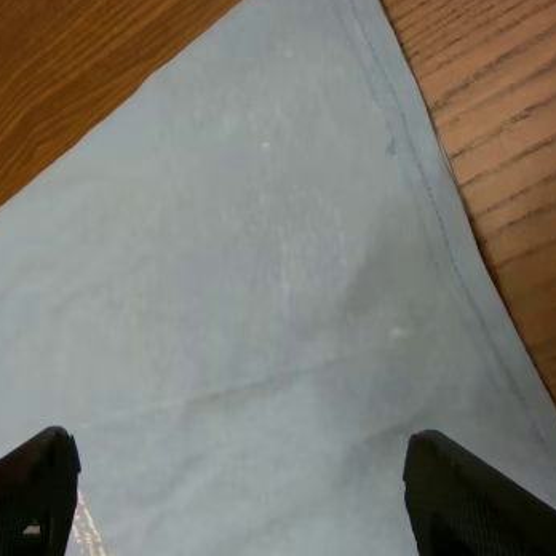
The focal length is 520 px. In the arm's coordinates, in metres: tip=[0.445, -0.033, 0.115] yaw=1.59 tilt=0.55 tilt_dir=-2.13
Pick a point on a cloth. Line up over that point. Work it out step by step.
Cloth: at (218, 302)
Going straight down, the gripper lands at: (384, 317)
Error right in the image ~ -0.076 m
Error up in the image ~ -0.002 m
Image right, in the arm's axes = (cos(yaw), sin(yaw)) = (cos(1.59), sin(1.59)) = (-0.019, 1.000)
Image up, in the arm's axes = (-sin(yaw), cos(yaw)) = (-1.000, -0.019)
Move = error right * image right + error up * image up = -0.076 * (-0.019, 1.000) + (-0.002) * (-1.000, -0.019) = (0.003, -0.076) m
Goal = tip + move = (0.445, -0.033) + (0.003, -0.076) = (0.448, -0.109) m
Length of the move = sqrt(0.003**2 + (-0.076)**2) = 0.076 m
Lined up to begin with (within 0.02 m)? 0.076 >= 0.02, so no
